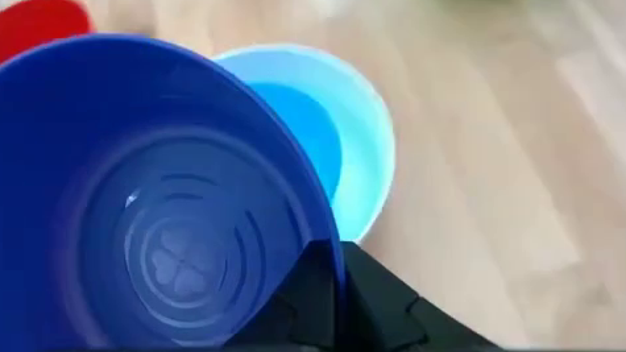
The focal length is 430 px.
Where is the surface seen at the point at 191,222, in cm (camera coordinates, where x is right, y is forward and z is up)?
(-3.8, 13.2, -1.4)

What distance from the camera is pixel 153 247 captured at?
133mm

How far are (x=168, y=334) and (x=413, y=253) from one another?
0.556 ft

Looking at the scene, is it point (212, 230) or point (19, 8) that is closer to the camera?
point (212, 230)

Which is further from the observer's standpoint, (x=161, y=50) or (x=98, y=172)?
(x=98, y=172)

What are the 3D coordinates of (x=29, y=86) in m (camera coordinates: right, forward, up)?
(-0.075, 0.109, 0.024)

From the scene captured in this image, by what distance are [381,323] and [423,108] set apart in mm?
260

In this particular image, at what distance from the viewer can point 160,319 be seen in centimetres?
13.2

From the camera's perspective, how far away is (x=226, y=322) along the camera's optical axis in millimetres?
130

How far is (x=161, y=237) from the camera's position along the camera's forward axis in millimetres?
133

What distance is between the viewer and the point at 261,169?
125 mm

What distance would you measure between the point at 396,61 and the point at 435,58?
29mm

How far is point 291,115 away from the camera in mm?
277

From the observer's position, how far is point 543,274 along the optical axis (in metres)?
0.247

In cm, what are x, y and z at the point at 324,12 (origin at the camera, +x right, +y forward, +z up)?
(1.0, 36.2, 13.6)

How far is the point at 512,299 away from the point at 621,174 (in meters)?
0.106

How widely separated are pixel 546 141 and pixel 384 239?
0.124 meters

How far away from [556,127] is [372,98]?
0.130 metres

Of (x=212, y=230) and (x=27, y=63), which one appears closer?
(x=27, y=63)

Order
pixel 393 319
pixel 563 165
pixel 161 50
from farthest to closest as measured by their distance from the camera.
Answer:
pixel 563 165 > pixel 161 50 > pixel 393 319

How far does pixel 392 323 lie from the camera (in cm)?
6.5

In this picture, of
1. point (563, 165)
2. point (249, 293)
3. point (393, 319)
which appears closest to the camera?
point (393, 319)

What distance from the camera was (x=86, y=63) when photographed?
10.9cm
